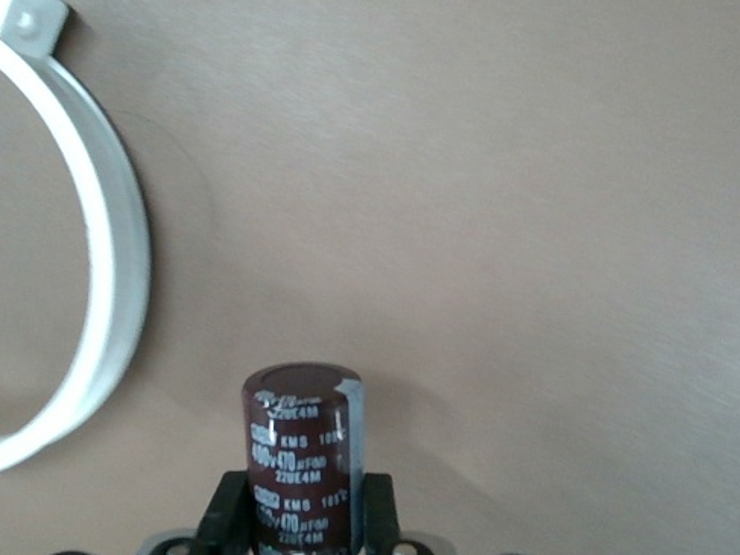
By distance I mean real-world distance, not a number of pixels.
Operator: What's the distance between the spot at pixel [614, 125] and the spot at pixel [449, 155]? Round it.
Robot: About 0.05 meters
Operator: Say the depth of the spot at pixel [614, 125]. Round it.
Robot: About 0.18 meters
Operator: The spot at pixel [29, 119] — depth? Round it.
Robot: About 0.20 meters
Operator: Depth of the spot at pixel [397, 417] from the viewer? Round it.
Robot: About 0.20 meters
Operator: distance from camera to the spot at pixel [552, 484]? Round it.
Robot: About 0.19 meters
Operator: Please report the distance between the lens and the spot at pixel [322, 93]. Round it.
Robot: About 0.19 meters
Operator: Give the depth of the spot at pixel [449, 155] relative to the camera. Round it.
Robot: About 0.19 meters
